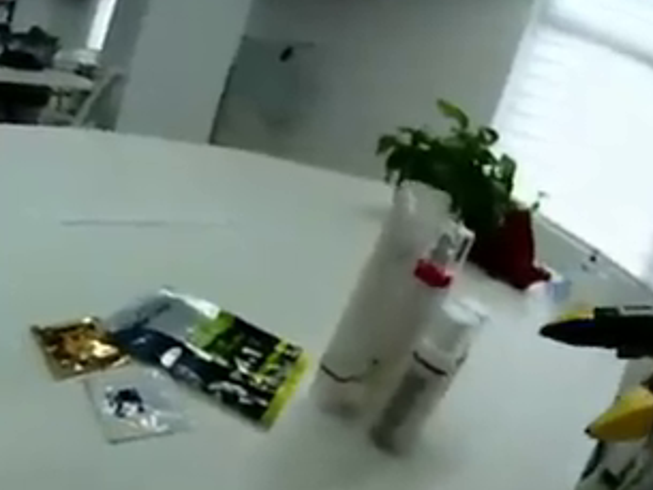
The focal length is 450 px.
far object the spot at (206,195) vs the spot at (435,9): spot at (435,9)
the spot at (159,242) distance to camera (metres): 0.52
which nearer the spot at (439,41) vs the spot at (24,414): spot at (24,414)
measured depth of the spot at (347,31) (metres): 3.19
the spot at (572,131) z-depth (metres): 2.28
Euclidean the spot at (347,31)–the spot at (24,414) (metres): 3.46
